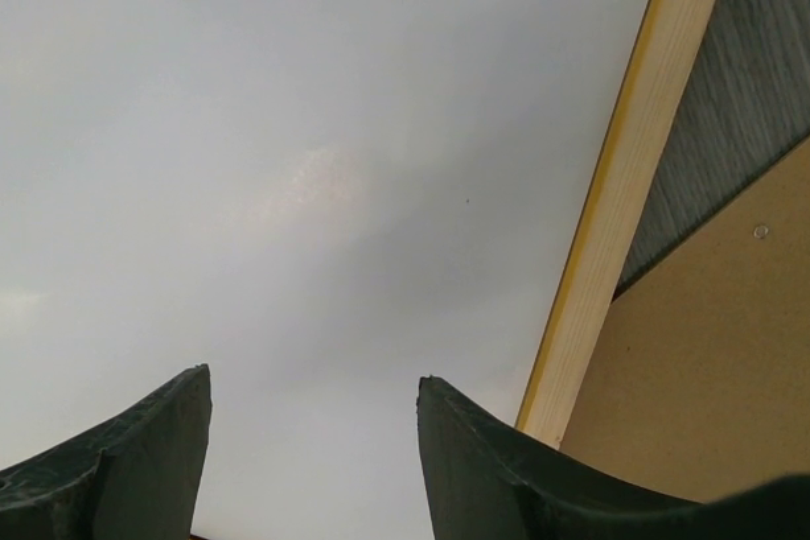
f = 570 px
Operator: Where does the brown backing board at x=727, y=399 sit, left or right, with respect to the gripper?
Robot: right
Operator: If we only count the gripper's forward direction, how far is the brown backing board at x=727, y=399 from the fingertips? Use centimeters. Just the number.
Robot: 3.3
